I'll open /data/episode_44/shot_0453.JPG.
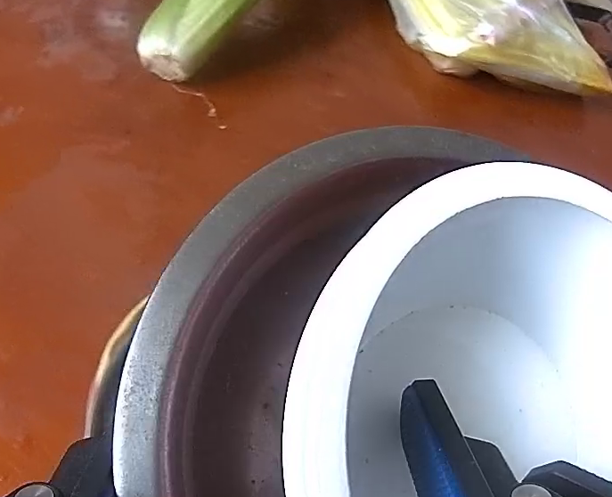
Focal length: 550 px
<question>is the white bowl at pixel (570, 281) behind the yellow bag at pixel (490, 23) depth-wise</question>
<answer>No</answer>
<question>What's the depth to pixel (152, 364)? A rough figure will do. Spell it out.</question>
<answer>Nine centimetres</answer>
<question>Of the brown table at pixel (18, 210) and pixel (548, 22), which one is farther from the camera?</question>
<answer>Pixel (548, 22)</answer>
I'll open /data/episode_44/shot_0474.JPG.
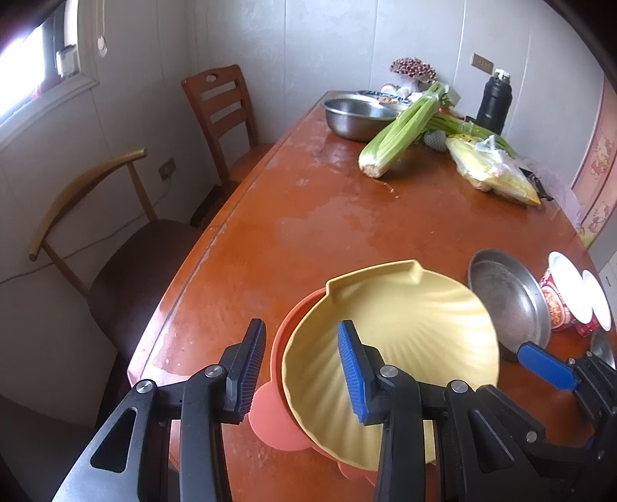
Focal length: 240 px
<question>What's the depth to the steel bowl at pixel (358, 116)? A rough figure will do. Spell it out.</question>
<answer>Thirty-seven centimetres</answer>
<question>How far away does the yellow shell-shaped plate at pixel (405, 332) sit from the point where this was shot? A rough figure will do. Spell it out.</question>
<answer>Sixteen centimetres</answer>
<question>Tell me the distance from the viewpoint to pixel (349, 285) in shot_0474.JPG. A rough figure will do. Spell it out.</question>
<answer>Seventeen centimetres</answer>
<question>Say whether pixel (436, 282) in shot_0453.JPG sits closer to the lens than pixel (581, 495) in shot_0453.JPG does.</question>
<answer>No</answer>
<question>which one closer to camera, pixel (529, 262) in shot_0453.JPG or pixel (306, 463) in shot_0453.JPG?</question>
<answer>Pixel (306, 463) in shot_0453.JPG</answer>
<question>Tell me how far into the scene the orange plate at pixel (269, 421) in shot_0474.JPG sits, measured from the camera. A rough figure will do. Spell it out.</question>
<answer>Thirteen centimetres</answer>
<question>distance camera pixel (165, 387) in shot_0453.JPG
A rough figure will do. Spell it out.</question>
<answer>Nine centimetres</answer>
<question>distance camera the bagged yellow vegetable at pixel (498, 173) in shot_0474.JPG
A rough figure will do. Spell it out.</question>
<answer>Thirty centimetres</answer>
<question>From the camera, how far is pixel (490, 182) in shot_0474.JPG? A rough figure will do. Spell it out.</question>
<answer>Thirty-one centimetres</answer>
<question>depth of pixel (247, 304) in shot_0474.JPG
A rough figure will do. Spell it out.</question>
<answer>Twenty centimetres</answer>
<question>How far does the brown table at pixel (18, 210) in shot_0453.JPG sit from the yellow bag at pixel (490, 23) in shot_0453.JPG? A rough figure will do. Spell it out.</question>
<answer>Thirty-six centimetres</answer>
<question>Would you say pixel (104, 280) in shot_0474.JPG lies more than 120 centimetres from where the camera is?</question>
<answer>No</answer>
